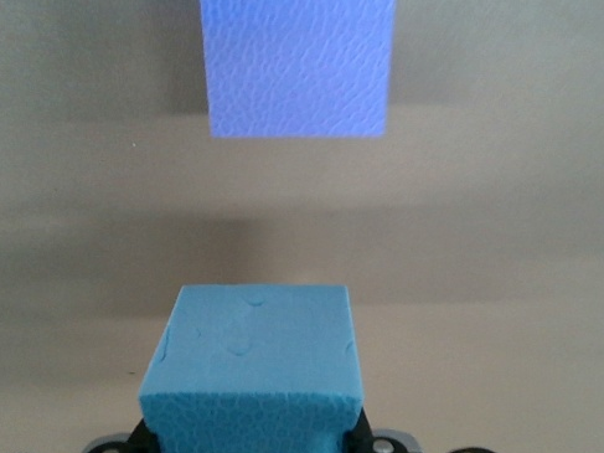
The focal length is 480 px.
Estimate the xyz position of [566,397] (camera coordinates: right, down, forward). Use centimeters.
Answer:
(17.4, 11.3, 31.7)

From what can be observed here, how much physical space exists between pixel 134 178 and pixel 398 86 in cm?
13.4

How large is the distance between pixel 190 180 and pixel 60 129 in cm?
6.5

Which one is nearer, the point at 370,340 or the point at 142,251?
the point at 142,251

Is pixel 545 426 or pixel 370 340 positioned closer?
pixel 370 340

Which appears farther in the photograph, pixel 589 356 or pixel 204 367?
pixel 589 356

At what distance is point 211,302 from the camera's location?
15.7 cm

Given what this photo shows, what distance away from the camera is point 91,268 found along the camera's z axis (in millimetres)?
261

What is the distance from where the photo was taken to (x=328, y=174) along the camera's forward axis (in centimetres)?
23.8

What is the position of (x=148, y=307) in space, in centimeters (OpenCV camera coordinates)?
(-8.9, 4.7, 27.4)

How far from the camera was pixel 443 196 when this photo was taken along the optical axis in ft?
0.806

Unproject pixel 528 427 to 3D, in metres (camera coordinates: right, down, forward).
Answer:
(0.156, 0.139, 0.331)

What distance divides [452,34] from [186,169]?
0.136m

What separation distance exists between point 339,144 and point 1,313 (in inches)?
8.57

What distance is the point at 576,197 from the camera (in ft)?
0.813

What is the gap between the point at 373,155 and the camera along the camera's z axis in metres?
0.234

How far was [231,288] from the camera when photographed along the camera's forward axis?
0.162 meters

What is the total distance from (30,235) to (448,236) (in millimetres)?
222

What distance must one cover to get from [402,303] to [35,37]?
0.226 metres

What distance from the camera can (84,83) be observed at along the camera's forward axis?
214mm

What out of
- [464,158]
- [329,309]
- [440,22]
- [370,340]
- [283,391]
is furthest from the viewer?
[370,340]

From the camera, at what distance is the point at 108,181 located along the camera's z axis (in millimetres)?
237

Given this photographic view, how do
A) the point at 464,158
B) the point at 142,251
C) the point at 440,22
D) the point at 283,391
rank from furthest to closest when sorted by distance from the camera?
the point at 142,251, the point at 464,158, the point at 440,22, the point at 283,391
